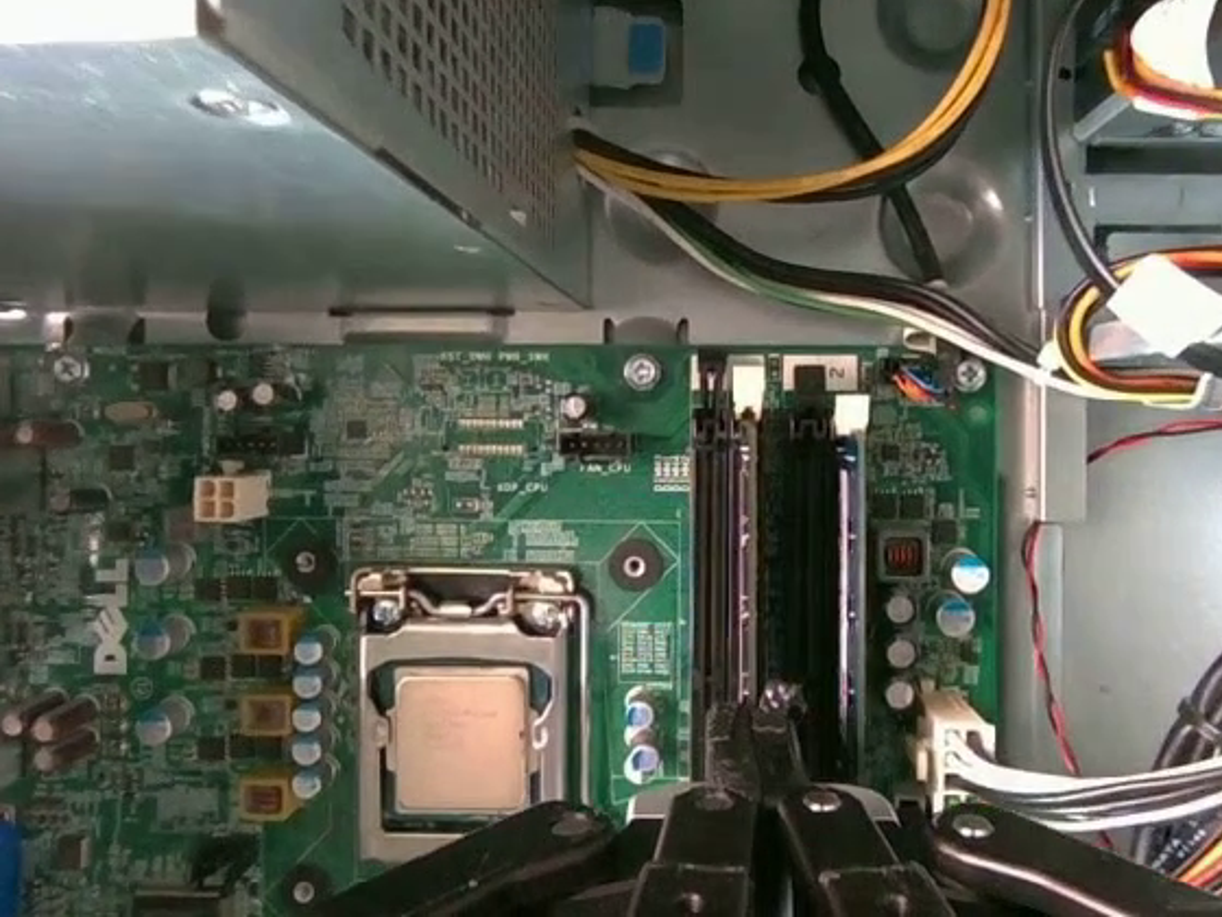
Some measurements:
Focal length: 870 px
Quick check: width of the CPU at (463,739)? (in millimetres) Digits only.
31
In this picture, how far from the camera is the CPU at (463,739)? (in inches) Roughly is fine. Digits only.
7
